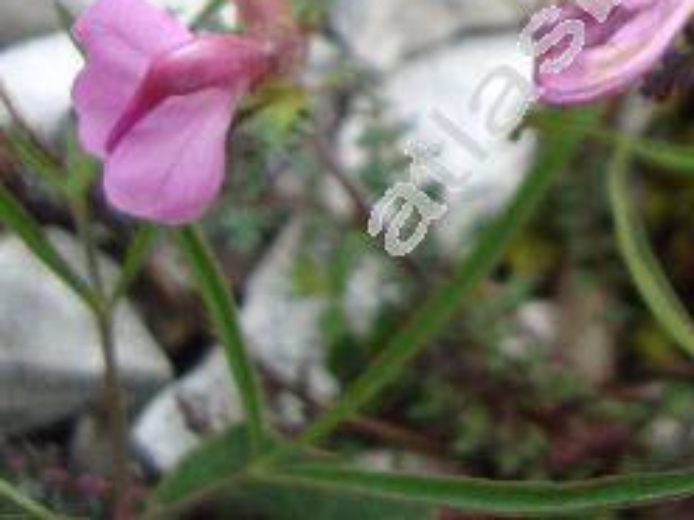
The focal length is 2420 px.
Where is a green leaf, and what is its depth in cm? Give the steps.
Position in the image: (456, 282)
Opposite edges: (316, 442), (597, 111)
Span in the image = √((597 − 316)² + (442 − 111)²) = 434 px
Physical span ≈ 3.8 cm
Depth = focal length × physical span / span in the image = 2420 × 3.8 / 434 = 21.2 cm
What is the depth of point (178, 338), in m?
0.25
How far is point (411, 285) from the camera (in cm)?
24.9
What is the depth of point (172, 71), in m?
0.20
